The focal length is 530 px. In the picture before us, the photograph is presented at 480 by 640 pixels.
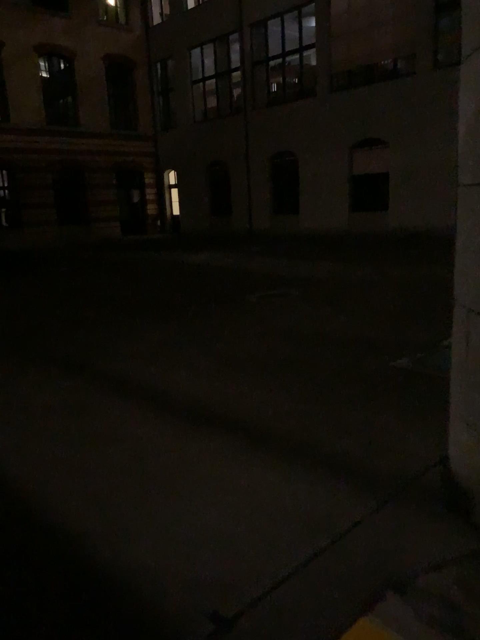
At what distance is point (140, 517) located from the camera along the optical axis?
2547 mm

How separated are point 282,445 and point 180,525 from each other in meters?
0.95

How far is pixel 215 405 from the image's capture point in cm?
398

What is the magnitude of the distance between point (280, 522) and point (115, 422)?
1.73 m

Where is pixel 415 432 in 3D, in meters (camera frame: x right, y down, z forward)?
(1.07, 0.72, 3.22)

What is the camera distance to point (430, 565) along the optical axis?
2.08 meters

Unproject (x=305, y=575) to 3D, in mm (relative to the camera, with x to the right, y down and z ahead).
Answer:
(257, 1019, 2070)

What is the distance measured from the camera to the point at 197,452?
10.5 ft

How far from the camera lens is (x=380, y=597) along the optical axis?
193 cm

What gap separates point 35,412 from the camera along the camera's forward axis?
161 inches

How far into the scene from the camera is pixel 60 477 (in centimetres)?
303

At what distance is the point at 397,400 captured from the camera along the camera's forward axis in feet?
12.3

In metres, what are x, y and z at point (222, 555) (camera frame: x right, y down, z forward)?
(-0.07, 1.01, 2.22)

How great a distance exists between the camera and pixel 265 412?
3.76 m
